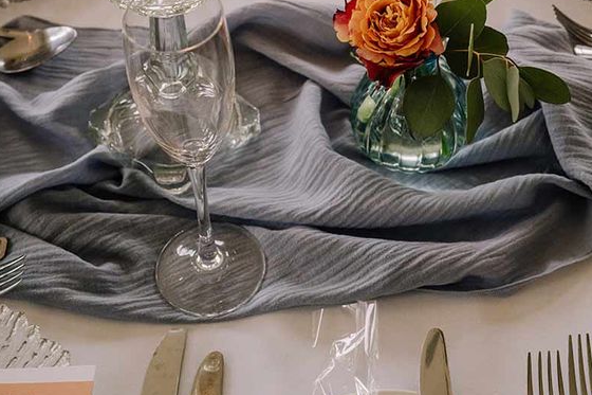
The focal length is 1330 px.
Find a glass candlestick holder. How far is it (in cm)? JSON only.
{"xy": [164, 7], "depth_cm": 77.5}
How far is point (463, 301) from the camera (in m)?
0.886
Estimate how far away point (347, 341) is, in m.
0.851
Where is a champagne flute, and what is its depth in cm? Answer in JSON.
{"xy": [193, 137], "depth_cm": 82.3}
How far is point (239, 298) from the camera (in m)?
0.880
